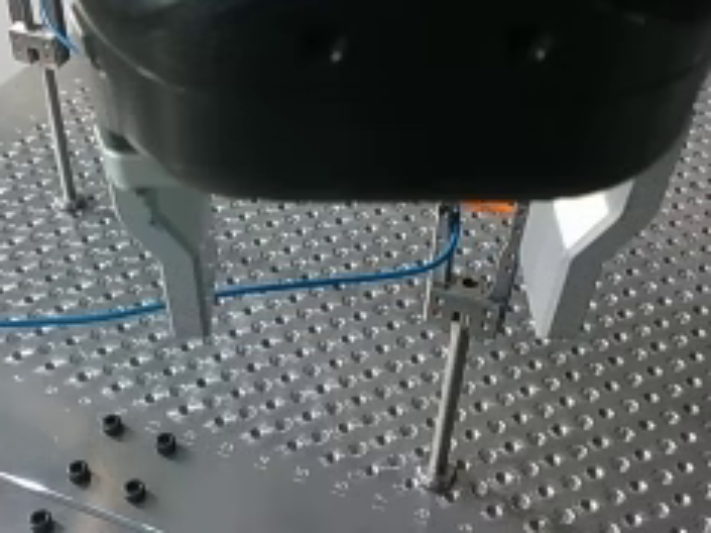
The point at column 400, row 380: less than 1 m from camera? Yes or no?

yes

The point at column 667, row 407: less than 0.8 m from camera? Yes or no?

yes

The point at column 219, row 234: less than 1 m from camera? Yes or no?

yes

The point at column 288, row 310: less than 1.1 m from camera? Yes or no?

yes

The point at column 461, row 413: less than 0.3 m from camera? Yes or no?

no

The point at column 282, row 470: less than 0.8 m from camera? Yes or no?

yes

